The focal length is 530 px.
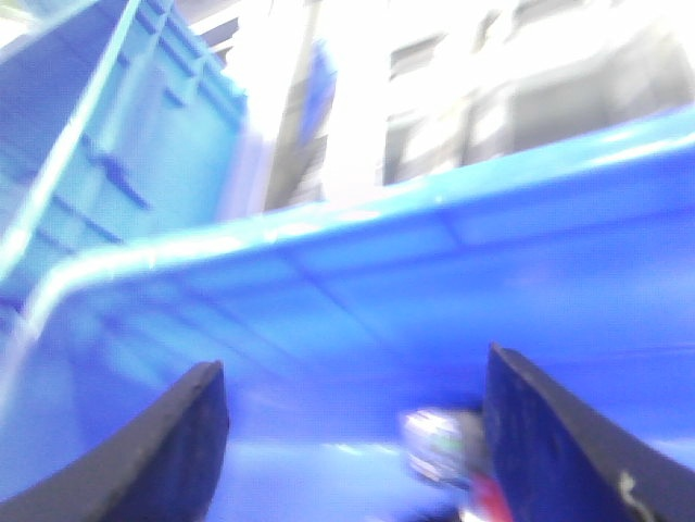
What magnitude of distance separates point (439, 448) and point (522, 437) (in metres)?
0.20

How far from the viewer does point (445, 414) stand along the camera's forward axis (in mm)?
286

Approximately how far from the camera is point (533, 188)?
0.18 metres

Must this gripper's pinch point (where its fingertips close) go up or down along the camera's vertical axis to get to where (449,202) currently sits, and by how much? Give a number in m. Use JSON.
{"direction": "up", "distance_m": 0.048}

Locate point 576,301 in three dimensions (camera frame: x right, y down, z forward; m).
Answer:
(0.105, 0.024, 0.244)

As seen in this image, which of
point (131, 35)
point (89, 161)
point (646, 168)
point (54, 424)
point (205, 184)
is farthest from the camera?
point (205, 184)

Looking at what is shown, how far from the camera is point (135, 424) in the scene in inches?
3.44

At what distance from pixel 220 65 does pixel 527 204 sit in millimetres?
431

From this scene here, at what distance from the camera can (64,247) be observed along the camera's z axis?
1.137 ft

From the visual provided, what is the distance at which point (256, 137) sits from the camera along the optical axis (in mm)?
537

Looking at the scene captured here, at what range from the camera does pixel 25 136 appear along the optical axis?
683 millimetres

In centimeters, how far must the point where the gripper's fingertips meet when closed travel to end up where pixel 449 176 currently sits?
10.5

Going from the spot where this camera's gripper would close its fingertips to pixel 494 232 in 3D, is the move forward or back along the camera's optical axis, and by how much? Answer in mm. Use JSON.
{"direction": "forward", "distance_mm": 87}

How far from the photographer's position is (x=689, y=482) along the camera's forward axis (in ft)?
0.22

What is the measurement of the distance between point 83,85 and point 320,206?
19.60 inches

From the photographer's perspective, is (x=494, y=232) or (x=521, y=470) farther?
(x=494, y=232)

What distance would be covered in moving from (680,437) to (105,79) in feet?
1.39

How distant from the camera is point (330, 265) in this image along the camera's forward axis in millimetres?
234

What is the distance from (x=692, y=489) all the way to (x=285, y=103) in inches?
20.52

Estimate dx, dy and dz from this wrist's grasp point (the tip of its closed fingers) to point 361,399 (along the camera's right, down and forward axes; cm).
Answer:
(0.8, 6.5, 22.8)

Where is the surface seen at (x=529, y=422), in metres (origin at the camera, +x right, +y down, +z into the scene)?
(0.032, 0.030, 0.092)

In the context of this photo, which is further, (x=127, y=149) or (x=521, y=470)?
(x=127, y=149)

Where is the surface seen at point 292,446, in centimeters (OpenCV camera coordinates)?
(-3.3, 12.8, 34.9)

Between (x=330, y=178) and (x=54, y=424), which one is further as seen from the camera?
(x=330, y=178)

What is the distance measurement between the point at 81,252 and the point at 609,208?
0.32 metres

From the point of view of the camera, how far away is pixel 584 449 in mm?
75

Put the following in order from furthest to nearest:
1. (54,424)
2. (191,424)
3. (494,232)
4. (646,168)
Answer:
(54,424), (494,232), (646,168), (191,424)
